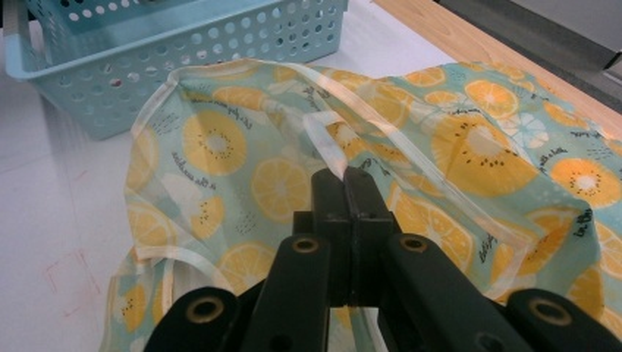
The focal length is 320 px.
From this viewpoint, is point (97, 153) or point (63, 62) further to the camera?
point (63, 62)

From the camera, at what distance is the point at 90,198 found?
0.861ft

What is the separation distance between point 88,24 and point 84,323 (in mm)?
357

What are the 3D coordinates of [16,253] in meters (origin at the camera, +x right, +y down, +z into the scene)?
(-0.220, 0.057, 0.237)

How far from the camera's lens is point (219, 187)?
0.19 metres

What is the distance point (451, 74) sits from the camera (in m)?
0.31

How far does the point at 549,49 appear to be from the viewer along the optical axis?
1309 mm

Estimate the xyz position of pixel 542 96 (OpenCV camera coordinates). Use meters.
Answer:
(0.225, -0.078, 0.305)

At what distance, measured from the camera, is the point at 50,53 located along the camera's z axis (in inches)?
11.67

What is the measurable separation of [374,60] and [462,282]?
32.9 cm

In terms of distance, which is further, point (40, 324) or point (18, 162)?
point (18, 162)

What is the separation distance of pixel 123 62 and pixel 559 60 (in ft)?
5.18

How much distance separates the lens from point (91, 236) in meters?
0.24

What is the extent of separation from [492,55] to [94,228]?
44.7 centimetres

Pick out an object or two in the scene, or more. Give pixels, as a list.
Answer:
- pale strap [323,144]

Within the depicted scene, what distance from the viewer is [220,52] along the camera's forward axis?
0.943 ft

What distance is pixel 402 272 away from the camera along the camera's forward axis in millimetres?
65

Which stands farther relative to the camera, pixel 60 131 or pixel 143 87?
pixel 60 131
